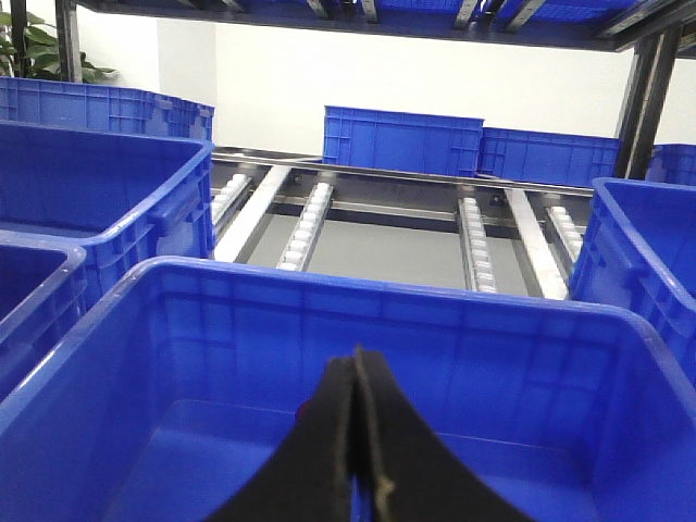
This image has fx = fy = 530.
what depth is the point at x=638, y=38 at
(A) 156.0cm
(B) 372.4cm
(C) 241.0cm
A
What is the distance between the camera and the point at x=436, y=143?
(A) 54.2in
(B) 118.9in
A
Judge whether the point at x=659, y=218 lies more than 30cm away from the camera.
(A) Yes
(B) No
A
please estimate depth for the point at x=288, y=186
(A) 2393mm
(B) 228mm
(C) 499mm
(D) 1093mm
D
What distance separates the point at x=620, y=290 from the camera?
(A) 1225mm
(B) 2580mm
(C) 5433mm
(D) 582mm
D
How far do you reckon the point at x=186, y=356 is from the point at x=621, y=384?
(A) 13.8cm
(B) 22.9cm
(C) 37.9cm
C
